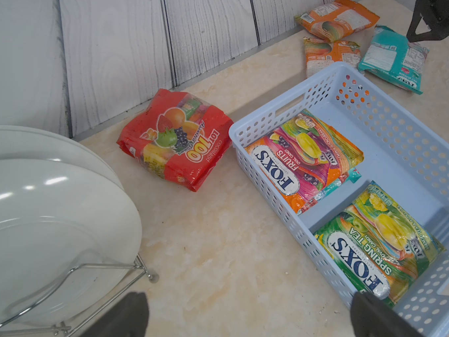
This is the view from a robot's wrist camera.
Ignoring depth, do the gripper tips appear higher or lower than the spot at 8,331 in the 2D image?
higher
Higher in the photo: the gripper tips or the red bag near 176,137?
the red bag near 176,137
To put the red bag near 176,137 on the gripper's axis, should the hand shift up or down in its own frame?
down
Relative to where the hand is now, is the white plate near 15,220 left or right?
left
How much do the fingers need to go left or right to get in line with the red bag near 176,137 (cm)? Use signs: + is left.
10.6
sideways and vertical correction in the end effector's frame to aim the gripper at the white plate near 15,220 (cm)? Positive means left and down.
(18.3, 2.6)
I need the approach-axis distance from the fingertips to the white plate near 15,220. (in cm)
8.0
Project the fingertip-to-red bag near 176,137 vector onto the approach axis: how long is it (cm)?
28.3
